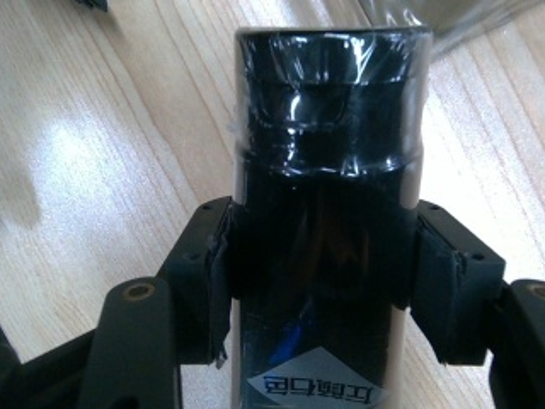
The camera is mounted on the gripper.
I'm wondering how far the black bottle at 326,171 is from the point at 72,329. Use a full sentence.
The direct distance between the point at 72,329 and the black bottle at 326,171 works out to 12.0 centimetres.
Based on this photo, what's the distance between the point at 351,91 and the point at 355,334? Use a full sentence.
A straight line from the point at 351,91 to the point at 355,334 would be 5.0 centimetres long.
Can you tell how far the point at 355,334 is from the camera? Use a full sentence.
The picture puts the point at 355,334 at a depth of 7.8 centimetres.
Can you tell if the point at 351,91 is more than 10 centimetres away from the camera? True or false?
False.
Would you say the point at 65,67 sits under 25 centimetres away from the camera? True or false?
True.
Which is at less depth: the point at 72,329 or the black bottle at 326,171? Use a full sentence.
Comparing the point at 72,329 with the black bottle at 326,171, the nearer to the camera is the black bottle at 326,171.
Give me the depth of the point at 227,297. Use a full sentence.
From the viewpoint of this photo, the point at 227,297 is 8.3 centimetres away.
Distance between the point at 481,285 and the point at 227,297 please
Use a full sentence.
The distance from the point at 481,285 to the point at 227,297 is 5.3 centimetres.
